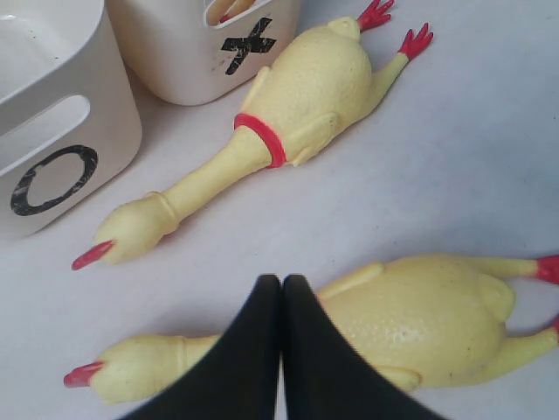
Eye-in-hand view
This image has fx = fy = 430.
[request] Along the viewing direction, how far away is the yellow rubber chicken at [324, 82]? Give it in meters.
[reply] 0.329 m
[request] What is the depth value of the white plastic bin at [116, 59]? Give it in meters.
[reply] 0.275 m
